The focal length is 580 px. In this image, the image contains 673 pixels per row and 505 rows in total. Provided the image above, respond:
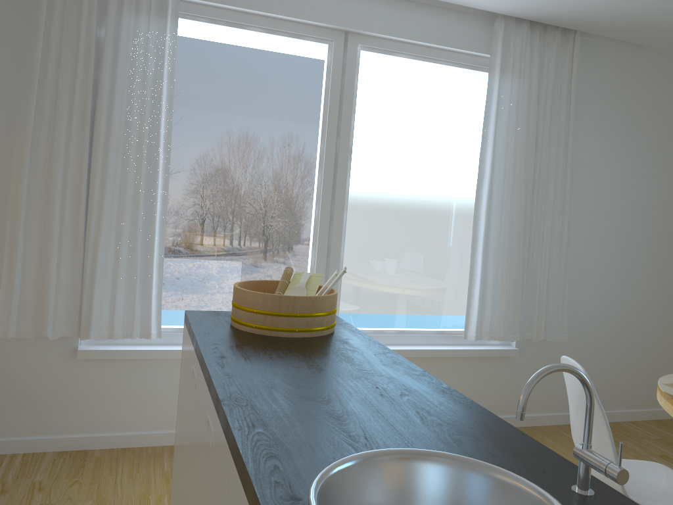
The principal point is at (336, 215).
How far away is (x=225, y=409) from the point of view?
3.97ft

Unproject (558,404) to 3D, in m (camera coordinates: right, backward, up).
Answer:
(1.56, -4.08, -1.32)

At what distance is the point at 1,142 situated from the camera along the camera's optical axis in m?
2.91

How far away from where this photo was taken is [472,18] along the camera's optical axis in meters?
3.74

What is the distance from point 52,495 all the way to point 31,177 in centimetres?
150

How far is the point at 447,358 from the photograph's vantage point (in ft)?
12.4

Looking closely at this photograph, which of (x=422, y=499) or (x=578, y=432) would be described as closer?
(x=422, y=499)

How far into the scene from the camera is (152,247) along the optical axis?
121 inches

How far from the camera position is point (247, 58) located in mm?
3383

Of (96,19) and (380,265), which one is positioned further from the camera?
(380,265)

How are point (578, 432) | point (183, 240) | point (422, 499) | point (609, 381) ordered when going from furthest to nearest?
point (609, 381), point (183, 240), point (578, 432), point (422, 499)

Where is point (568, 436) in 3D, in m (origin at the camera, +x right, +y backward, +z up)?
(1.54, -3.87, -1.47)

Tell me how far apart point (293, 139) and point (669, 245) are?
2963 mm

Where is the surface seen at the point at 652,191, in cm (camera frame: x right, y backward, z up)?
(233, -428, 18)

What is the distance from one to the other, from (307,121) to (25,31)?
155cm

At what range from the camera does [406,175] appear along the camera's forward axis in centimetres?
374

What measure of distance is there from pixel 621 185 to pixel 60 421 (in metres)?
3.90

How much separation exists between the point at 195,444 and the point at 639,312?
3.74 metres

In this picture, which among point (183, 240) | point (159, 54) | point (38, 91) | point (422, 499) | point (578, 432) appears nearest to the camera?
point (422, 499)

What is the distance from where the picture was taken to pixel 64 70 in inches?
115

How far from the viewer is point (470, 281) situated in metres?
3.77

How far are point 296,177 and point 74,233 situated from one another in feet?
4.13

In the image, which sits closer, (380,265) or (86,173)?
(86,173)
